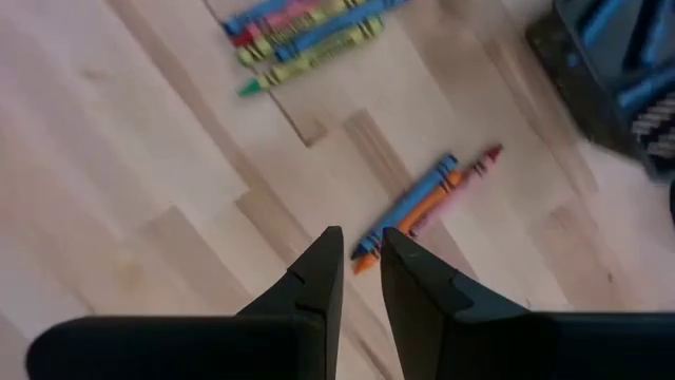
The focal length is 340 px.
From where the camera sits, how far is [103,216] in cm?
21.1

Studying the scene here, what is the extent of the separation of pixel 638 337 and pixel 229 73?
207 millimetres

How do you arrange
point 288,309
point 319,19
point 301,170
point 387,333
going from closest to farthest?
point 288,309, point 319,19, point 301,170, point 387,333

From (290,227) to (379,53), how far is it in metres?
0.119

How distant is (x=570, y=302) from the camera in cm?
23.9

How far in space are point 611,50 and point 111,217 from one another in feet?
1.066

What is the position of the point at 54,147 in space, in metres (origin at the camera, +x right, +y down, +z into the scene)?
(-0.167, -0.024, 0.202)

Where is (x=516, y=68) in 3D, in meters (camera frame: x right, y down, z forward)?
(0.111, -0.073, 0.209)

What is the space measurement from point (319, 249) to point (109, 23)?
0.640 feet

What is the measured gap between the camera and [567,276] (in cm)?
23.6

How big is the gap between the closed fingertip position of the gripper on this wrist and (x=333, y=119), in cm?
11.6

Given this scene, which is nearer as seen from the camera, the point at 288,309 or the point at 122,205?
the point at 288,309

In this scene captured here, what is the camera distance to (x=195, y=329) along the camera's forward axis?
0.034 metres

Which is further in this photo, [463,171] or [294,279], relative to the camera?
[463,171]

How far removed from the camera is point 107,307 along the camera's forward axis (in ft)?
0.726

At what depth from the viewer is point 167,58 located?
0.646 ft

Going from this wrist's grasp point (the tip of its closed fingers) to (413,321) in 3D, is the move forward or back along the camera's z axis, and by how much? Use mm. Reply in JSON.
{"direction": "back", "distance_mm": 32}

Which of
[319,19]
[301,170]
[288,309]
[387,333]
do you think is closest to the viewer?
[288,309]

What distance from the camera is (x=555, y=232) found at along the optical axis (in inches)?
9.04

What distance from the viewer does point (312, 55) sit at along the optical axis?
0.195m

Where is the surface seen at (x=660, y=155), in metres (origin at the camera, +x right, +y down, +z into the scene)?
(0.175, -0.017, 0.182)

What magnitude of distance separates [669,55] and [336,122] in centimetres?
20.8

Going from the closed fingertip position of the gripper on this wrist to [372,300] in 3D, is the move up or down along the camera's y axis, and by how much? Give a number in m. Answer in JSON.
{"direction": "down", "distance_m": 0.058}

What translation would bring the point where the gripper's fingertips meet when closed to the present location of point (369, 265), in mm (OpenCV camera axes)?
(12, 32, 112)

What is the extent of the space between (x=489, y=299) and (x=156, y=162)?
202 mm

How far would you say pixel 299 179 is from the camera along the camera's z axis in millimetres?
214
